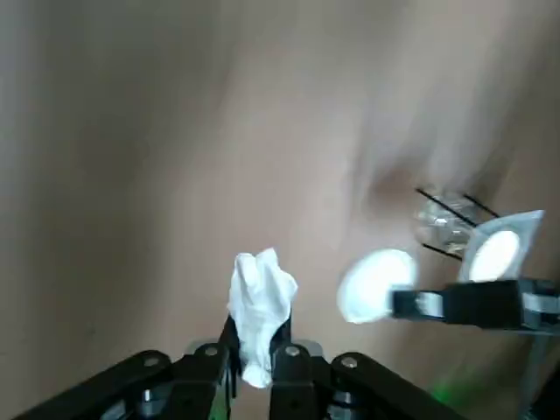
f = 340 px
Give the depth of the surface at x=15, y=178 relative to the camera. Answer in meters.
0.311 meters
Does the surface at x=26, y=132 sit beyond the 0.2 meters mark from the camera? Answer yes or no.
Yes
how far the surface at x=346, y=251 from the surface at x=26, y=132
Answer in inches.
16.3 inches
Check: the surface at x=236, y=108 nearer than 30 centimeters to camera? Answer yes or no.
No
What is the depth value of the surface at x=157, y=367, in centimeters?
10.3 centimeters
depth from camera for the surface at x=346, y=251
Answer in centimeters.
52.0 centimeters
